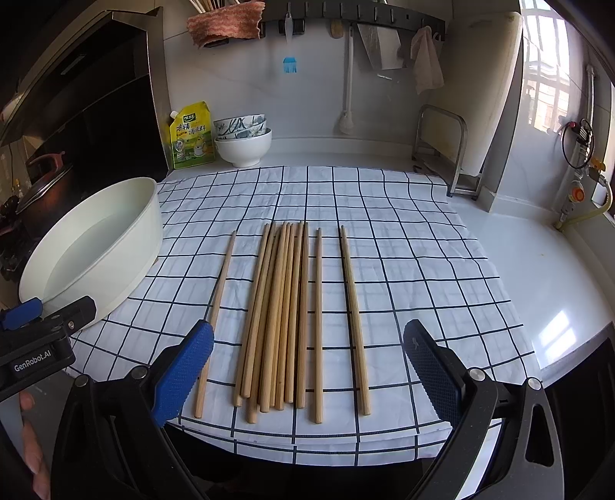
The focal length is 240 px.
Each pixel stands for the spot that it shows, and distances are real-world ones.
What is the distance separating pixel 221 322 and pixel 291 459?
0.466ft

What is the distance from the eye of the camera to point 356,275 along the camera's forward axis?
261 millimetres

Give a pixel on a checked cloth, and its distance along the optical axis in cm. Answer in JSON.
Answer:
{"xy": [404, 269], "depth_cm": 26.4}

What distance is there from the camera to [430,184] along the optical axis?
0.385 metres

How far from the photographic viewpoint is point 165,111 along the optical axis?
448 millimetres

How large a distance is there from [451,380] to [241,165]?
555 mm

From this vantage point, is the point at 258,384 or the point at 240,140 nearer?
the point at 258,384

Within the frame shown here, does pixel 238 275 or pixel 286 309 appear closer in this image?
pixel 286 309

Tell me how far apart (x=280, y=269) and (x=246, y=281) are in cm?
4.1

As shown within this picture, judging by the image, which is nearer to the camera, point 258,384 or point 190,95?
point 258,384

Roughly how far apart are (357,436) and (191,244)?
0.301 meters

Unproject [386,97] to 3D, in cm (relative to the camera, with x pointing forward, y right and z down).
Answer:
(46.3, 19.5, -41.4)

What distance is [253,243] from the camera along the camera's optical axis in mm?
299

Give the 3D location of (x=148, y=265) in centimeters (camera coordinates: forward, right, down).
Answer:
(25.1, -20.4, 0.5)

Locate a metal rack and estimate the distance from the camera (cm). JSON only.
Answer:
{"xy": [446, 154], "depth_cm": 40.7}

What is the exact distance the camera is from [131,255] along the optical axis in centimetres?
21.2

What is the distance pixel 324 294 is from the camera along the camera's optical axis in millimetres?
241

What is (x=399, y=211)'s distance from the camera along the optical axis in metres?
0.354

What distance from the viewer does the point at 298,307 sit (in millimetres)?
227
